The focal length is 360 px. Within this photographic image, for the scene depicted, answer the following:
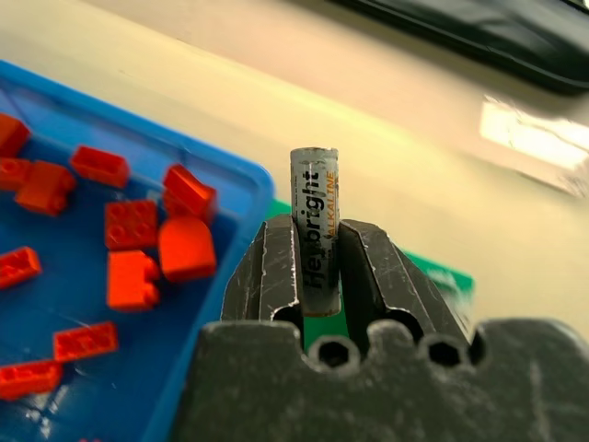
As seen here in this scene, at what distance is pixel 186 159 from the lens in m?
0.225

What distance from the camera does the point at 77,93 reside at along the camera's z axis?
0.691 feet

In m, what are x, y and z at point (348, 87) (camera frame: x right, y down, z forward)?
(0.047, -0.108, 0.291)

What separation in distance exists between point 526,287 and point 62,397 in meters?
0.302

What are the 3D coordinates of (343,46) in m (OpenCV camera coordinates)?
(0.045, -0.146, 0.302)

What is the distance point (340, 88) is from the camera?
0.951ft

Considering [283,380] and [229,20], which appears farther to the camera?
[229,20]

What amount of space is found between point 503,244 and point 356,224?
225mm

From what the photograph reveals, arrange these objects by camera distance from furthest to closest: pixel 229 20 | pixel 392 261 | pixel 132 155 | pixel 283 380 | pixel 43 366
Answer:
pixel 229 20, pixel 132 155, pixel 43 366, pixel 392 261, pixel 283 380

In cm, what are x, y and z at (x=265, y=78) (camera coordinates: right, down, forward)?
(-1.9, -11.1, 28.2)

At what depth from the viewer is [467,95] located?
30.9cm

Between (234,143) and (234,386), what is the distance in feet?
0.744

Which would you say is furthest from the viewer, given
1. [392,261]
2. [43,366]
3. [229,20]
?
[229,20]

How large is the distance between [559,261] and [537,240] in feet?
0.071

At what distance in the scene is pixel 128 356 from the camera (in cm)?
19.9

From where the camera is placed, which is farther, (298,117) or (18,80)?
(298,117)

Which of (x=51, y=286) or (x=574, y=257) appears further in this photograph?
(x=574, y=257)

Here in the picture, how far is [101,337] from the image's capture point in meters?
0.195

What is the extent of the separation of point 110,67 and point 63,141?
0.069 meters

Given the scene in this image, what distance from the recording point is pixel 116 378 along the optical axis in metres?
0.195

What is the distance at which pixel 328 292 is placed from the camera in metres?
0.099

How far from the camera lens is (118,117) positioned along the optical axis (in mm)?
212

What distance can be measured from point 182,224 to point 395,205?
0.497ft
